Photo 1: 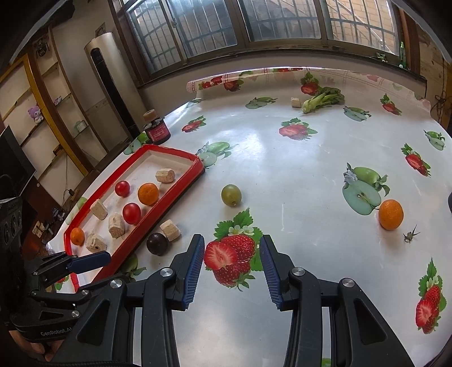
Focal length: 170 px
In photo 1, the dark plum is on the left.
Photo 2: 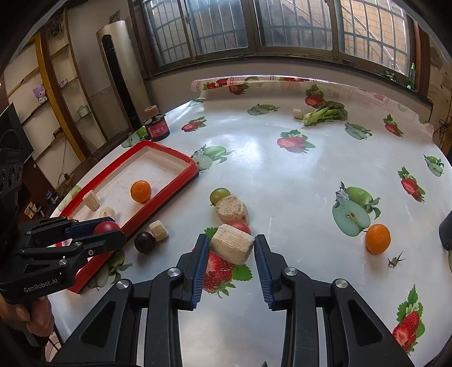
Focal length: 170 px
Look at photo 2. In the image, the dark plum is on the left.
